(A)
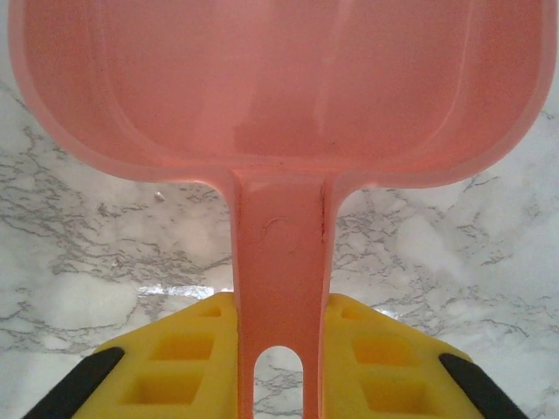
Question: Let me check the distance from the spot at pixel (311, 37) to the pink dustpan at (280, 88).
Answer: ~1.9 cm

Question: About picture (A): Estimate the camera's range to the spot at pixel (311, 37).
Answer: ~11.2 cm

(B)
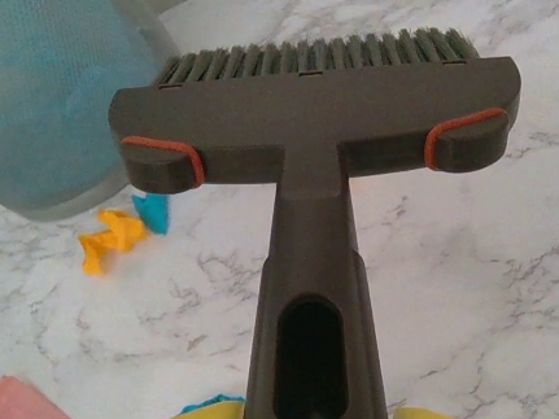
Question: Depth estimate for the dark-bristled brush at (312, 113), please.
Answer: ~16.2 cm

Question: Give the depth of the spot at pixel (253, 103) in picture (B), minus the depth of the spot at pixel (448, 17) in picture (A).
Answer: 6.4 cm

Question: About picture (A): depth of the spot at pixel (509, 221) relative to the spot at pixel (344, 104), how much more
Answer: ~4.7 cm

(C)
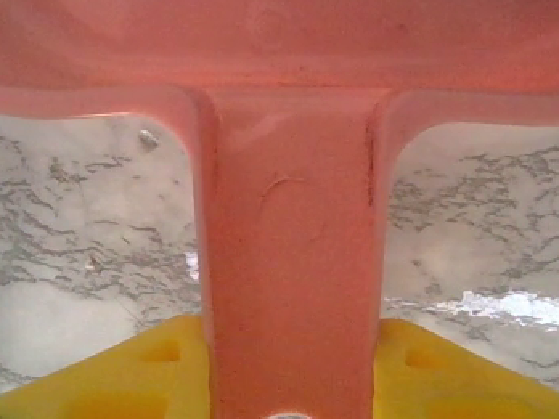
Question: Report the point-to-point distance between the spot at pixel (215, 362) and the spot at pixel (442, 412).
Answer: ~3.0 cm

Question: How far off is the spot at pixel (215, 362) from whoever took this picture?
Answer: ~8.4 cm

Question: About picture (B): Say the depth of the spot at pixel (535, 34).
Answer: ~33.9 cm

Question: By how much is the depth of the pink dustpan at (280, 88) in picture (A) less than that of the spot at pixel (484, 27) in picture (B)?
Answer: 24.7 cm

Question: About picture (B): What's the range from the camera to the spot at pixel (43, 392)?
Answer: ~35.2 cm

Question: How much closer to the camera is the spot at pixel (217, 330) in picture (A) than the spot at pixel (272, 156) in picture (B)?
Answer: 7.9 cm

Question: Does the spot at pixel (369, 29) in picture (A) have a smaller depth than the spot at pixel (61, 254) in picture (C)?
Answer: yep

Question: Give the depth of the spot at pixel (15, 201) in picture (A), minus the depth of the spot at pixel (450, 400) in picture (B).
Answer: -11.5 cm

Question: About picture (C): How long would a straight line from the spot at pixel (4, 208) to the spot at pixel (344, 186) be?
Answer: ~8.5 cm

